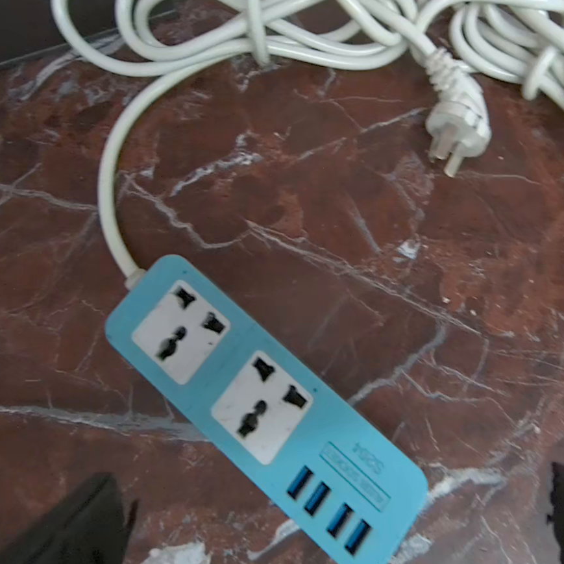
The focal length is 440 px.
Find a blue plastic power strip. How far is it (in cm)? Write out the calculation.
Pixel: (341, 479)
Edges: (134, 286), (402, 538)
Size in pixels = sqrt((402 - 134)^2 + (538 - 286)^2) = 368 px
Actual size ≈ 15.8 cm
Distance from the camera = focal length * actual size / size in pixels = 440 * 15.8 / 368 = 18.9 cm
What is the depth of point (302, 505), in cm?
18.4
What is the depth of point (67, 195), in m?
0.250
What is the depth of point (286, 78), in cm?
27.1
